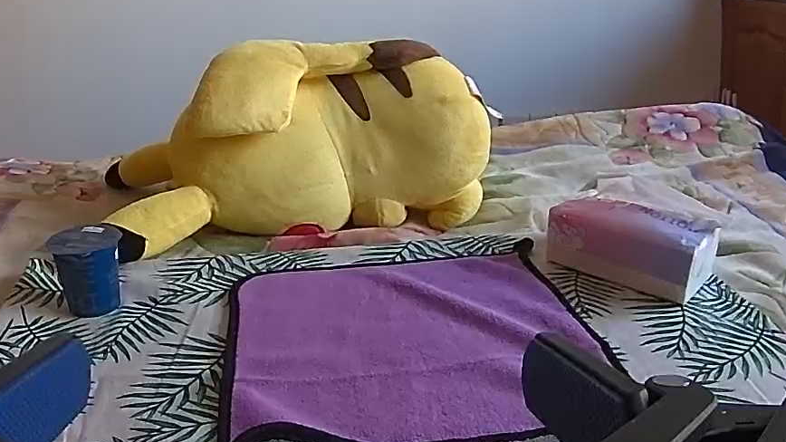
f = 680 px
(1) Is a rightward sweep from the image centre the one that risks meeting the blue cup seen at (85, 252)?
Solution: No.
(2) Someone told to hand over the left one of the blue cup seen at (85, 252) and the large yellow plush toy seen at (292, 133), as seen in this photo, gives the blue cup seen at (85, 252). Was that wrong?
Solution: No.
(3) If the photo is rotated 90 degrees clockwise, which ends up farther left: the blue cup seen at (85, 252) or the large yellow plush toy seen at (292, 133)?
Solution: The blue cup.
